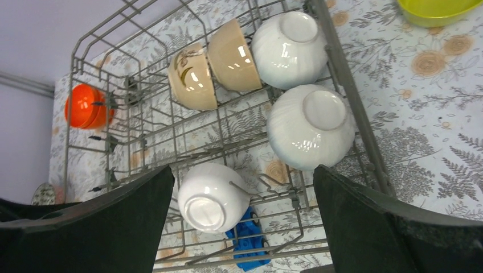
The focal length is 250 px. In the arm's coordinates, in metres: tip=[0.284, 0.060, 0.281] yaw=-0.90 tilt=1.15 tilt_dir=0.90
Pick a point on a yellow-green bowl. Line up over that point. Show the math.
Yellow-green bowl: pixel (430, 13)
Spot straight below the gripper: (324, 185)
Offset right in the picture ≈ 0.171 m
Offset up in the picture ≈ 0.242 m
Picture right, in the arm's axes = (cos(yaw), sin(yaw)) = (cos(-0.90), sin(-0.90)) = (0.622, -0.783)
Picture up, in the arm's axes = (-sin(yaw), cos(yaw)) = (0.783, 0.622)
Move = offset right * picture right + offset up * picture up = 0.171 * (0.622, -0.783) + 0.242 * (0.783, 0.622) = (0.296, 0.017) m
New position = tip + move = (0.284, 0.060) + (0.296, 0.017) = (0.580, 0.077) m
Length of the move = sqrt(0.296^2 + 0.017^2) = 0.296 m
Lined up before the move (within 0.02 m)? 0.296 >= 0.02, so no
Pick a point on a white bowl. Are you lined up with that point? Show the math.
White bowl: pixel (311, 123)
Spot straight below the gripper: (324, 185)
Offset right in the picture ≈ 0.012 m (as if seen from straight overhead; perspective puts the point's pixel left of the landing spot)
Offset up in the picture ≈ 0.067 m
Picture right, in the arm's axes = (cos(yaw), sin(yaw)) = (cos(-0.90), sin(-0.90)) = (0.622, -0.783)
Picture up, in the arm's axes = (-sin(yaw), cos(yaw)) = (0.783, 0.622)
Move = offset right * picture right + offset up * picture up = 0.012 * (0.622, -0.783) + 0.067 * (0.783, 0.622) = (0.060, 0.032) m
New position = tip + move = (0.284, 0.060) + (0.060, 0.032) = (0.344, 0.092) m
Length of the move = sqrt(0.060^2 + 0.032^2) = 0.068 m
Lined up (within 0.02 m)? 0.068 >= 0.02, so no
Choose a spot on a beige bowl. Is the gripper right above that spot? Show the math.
Beige bowl: pixel (232, 62)
Spot straight below the gripper: (324, 185)
Offset right in the picture ≈ -0.093 m
Offset up in the picture ≈ 0.171 m
Picture right, in the arm's axes = (cos(yaw), sin(yaw)) = (cos(-0.90), sin(-0.90)) = (0.622, -0.783)
Picture up, in the arm's axes = (-sin(yaw), cos(yaw)) = (0.783, 0.622)
Move = offset right * picture right + offset up * picture up = -0.093 * (0.622, -0.783) + 0.171 * (0.783, 0.622) = (0.076, 0.179) m
New position = tip + move = (0.284, 0.060) + (0.076, 0.179) = (0.360, 0.239) m
Length of the move = sqrt(0.076^2 + 0.179^2) = 0.194 m
Lined up (within 0.02 m)? 0.194 >= 0.02, so no
